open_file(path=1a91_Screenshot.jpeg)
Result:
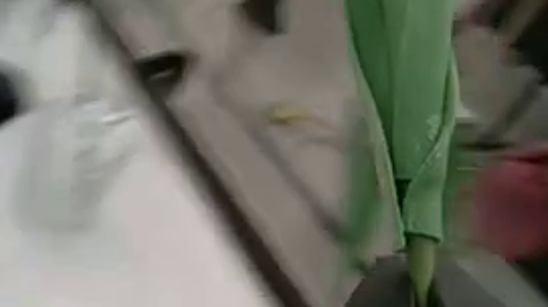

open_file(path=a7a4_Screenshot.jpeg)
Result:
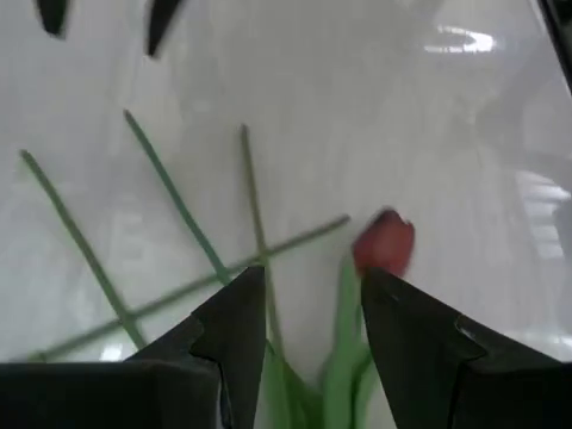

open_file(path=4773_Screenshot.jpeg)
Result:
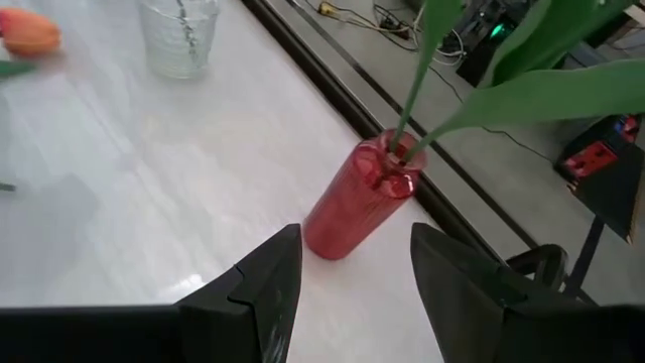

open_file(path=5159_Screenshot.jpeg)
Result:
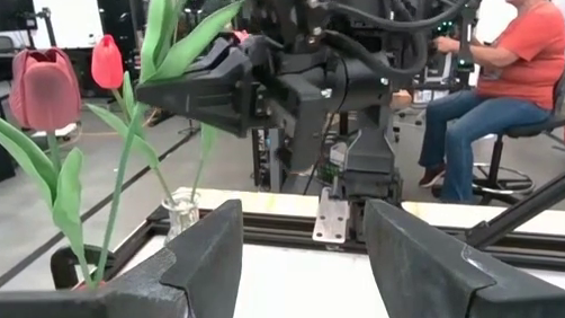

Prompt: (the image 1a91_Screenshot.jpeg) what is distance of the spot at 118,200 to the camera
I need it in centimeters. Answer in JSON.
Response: {"estimate_cm": 58.5}

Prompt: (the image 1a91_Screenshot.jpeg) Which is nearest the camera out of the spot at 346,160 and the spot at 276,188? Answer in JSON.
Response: {"estimate": "spot at 276,188"}

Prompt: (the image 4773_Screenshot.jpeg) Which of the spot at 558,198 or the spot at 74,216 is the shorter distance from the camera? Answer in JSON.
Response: {"estimate": "spot at 74,216"}

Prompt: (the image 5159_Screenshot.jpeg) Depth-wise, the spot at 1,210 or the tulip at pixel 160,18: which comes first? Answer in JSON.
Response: {"estimate": "tulip at pixel 160,18"}

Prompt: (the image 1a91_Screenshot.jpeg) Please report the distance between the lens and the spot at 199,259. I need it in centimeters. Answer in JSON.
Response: {"estimate_cm": 57.3}

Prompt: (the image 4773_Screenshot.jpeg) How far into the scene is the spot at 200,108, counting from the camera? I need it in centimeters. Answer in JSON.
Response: {"estimate_cm": 34.1}

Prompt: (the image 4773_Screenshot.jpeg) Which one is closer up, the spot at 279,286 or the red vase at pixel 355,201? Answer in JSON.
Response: {"estimate": "spot at 279,286"}

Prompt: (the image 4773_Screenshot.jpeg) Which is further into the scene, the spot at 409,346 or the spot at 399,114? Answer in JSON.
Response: {"estimate": "spot at 399,114"}

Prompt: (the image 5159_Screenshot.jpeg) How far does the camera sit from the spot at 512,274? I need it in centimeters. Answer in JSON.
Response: {"estimate_cm": 6.4}

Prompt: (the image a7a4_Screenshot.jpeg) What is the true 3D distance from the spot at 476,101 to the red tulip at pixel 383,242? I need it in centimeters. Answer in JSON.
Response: {"estimate_cm": 17.5}

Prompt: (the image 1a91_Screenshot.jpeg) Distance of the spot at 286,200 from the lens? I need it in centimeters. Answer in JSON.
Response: {"estimate_cm": 231.4}

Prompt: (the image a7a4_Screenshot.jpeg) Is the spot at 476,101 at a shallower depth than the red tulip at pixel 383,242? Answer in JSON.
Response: {"estimate": false}

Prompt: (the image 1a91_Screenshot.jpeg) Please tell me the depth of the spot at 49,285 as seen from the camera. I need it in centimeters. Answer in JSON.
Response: {"estimate_cm": 48.3}

